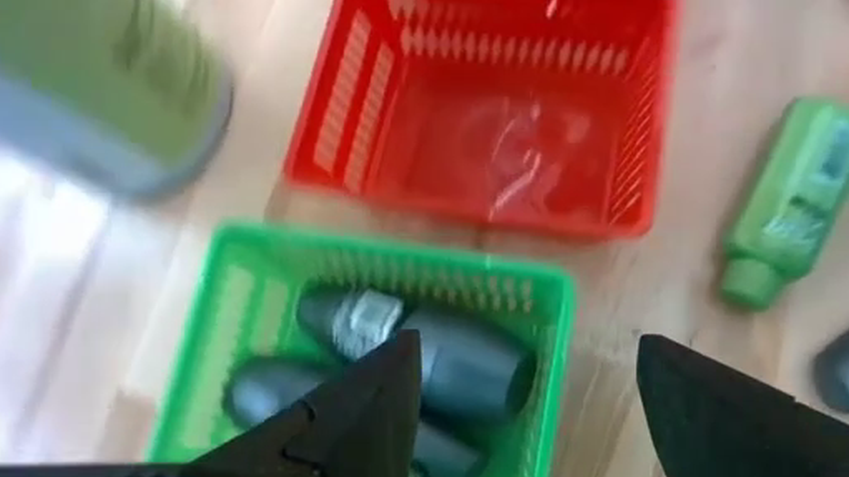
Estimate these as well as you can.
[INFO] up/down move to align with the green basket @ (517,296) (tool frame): 3.4cm down.
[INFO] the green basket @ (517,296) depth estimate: 22.1cm.
